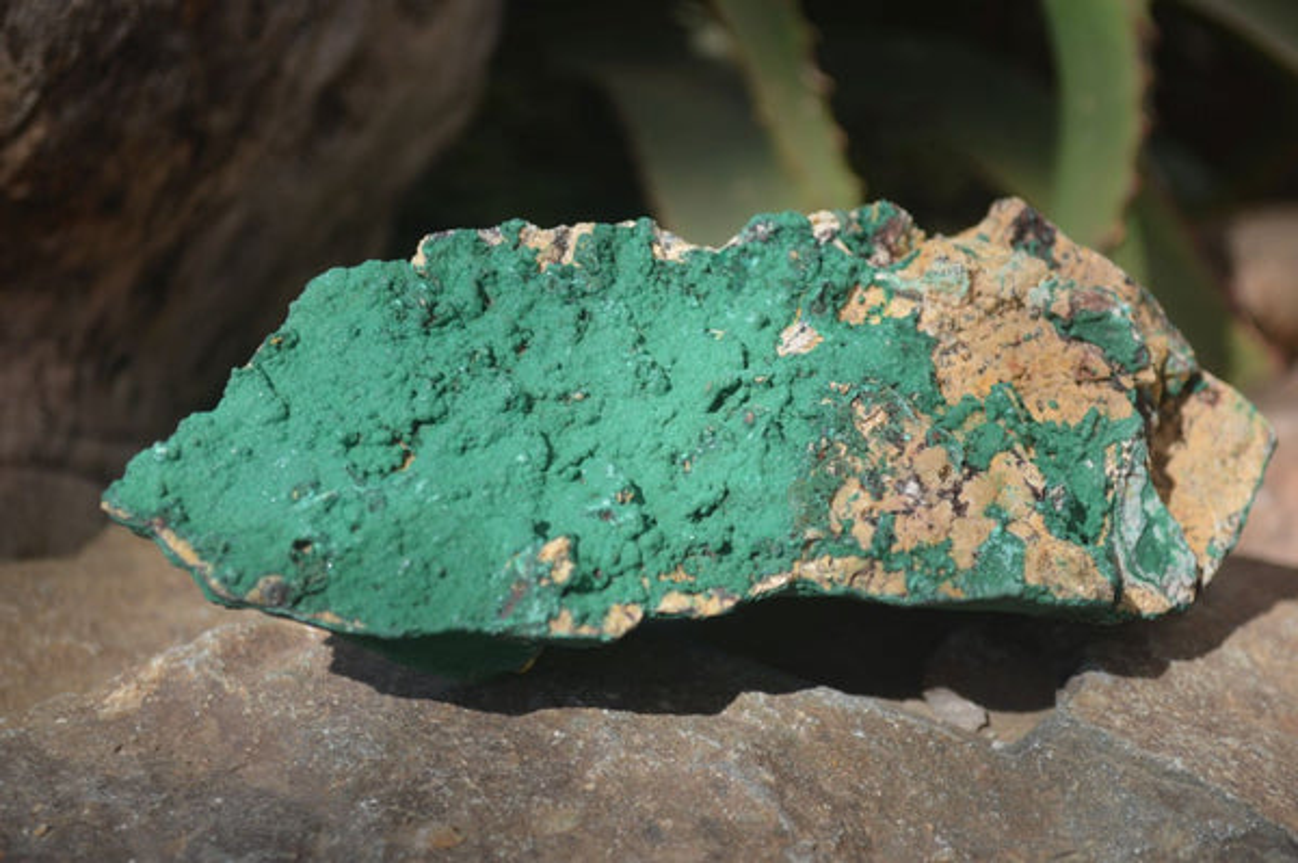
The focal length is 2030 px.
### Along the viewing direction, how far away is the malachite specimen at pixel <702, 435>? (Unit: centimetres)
19.4

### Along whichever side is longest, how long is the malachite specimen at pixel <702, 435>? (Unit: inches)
4.3

